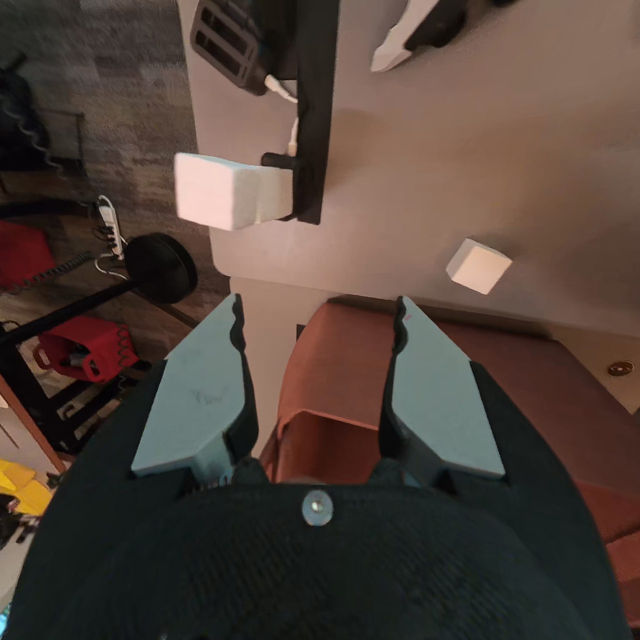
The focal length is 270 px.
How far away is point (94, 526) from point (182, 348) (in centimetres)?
5.2

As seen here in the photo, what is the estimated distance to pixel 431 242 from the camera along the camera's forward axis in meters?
0.38

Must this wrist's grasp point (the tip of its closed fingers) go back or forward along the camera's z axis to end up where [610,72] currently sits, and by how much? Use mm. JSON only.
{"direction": "forward", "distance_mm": 117}

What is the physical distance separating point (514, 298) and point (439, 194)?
0.618 feet

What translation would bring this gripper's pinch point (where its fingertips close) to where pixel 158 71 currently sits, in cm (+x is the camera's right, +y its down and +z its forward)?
(-62.3, -94.7, 88.6)

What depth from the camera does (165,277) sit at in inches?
55.86

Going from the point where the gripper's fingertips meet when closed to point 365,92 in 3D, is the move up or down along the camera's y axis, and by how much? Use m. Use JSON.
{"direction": "up", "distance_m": 0.257}

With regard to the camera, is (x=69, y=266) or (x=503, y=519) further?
(x=69, y=266)

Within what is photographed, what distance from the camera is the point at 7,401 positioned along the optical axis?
3.508ft

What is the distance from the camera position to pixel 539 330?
0.43 m

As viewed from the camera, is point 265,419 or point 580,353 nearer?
point 580,353

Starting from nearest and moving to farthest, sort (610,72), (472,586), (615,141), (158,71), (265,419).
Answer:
(472,586)
(610,72)
(615,141)
(265,419)
(158,71)

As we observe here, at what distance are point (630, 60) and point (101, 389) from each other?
2.92 m

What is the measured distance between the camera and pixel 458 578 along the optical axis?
0.04 m

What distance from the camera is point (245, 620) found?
0.125 feet

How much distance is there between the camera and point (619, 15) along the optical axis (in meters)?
0.25

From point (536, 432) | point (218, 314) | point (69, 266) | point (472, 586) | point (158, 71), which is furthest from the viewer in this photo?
point (69, 266)

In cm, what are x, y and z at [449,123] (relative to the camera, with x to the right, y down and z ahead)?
(15.3, -23.1, 31.7)

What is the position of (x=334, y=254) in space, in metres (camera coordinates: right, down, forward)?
(0.023, -0.103, 0.423)

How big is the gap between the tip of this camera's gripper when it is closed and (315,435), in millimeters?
432

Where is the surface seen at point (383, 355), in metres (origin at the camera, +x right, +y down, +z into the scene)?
(0.083, 0.047, 0.352)

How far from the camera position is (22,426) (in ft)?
3.78

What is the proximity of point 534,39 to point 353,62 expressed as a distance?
0.18 meters

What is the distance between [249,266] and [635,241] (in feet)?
1.73

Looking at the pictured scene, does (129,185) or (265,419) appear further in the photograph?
(129,185)

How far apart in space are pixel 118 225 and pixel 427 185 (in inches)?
64.06

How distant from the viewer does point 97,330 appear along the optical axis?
1.64 metres
